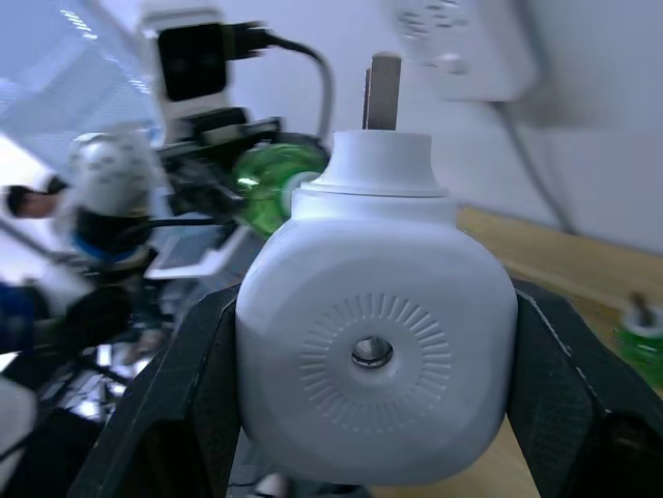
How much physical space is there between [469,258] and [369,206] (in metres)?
0.02

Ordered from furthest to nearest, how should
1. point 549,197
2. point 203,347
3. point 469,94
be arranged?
1. point 549,197
2. point 469,94
3. point 203,347

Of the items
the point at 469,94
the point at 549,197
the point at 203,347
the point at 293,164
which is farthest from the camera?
the point at 549,197

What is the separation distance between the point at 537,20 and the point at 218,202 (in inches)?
8.29

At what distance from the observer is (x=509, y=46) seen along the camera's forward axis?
0.748 ft

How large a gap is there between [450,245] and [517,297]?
2.0 cm

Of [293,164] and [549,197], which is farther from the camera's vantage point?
[549,197]

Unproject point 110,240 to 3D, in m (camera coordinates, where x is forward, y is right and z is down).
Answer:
(0.316, -0.176, -0.008)

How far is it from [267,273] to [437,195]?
0.123ft

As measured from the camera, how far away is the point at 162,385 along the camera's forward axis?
0.202 ft

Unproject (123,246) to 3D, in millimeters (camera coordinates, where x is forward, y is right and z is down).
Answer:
(326, -170, -4)

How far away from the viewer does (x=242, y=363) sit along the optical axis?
7.8cm

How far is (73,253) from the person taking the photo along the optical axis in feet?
1.05

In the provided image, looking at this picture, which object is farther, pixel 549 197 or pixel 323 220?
pixel 549 197

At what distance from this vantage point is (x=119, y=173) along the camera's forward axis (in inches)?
11.44

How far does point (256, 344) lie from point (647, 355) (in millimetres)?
293

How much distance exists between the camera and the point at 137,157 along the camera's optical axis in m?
0.29

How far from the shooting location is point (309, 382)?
0.257 feet

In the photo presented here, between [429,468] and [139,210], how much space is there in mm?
302

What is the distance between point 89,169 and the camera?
28.6cm

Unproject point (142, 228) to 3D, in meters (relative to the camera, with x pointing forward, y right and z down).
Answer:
(0.328, -0.155, -0.018)

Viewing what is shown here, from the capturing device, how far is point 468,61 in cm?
25.9

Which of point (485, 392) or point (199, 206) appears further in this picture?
point (199, 206)
